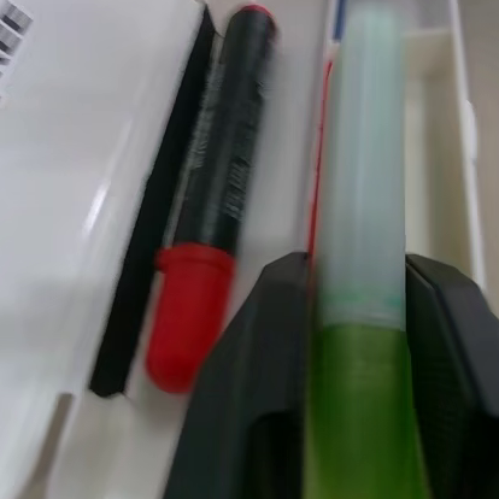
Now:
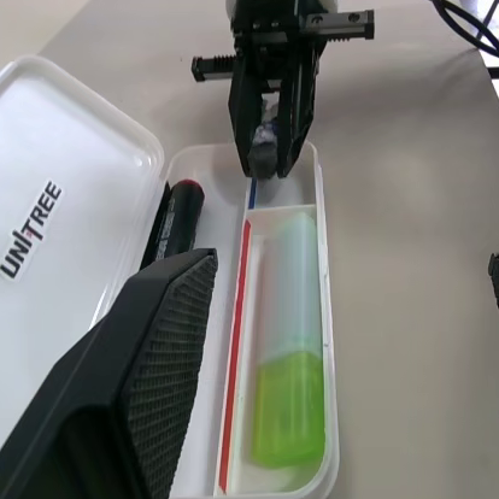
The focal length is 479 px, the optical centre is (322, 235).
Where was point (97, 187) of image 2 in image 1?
[94, 14]
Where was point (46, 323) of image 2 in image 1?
[8, 238]
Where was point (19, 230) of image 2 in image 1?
out of view
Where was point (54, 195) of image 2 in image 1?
[20, 28]
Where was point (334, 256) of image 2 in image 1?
[479, 117]
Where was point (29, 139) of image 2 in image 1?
out of view
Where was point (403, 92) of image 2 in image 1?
out of view
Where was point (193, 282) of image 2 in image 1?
on the gripper
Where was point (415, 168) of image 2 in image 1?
out of view
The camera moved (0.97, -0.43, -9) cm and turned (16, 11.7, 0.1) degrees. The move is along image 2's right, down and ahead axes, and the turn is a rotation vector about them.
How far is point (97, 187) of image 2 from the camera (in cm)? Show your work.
Same point in image 1: (94, 14)
Lens distortion: small
Corrected for the turn = (94, 14) rotated by (-16, -11.7, -0.1) degrees = (-13, 145)
Shift in x = -13 - 97 = -110 px
Pixels from centre = -13 - 322 = -335 px
Depth = (focal length · move right - pixels from centre · move ahead) / shift = (479 · 0.97 - (-335) · (-9)) / (-110) = (464.63 - 3015) / (-110) = -2550.37 / (-110) = 23.2 cm
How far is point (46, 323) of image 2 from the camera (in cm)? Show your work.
Same point in image 1: (8, 238)
Lens distortion: small
Corrected for the turn = (8, 238) rotated by (-16, -11.7, -0.1) degrees = (-177, 391)
Shift in x = -177 - 46 = -223 px
Pixels from centre = -177 - 322 = -499 px
Depth = (focal length · move right - pixels from centre · move ahead) / shift = (479 · 0.97 - (-499) · (-9)) / (-223) = (464.63 - 4491) / (-223) = -4026.37 / (-223) = 18.1 cm
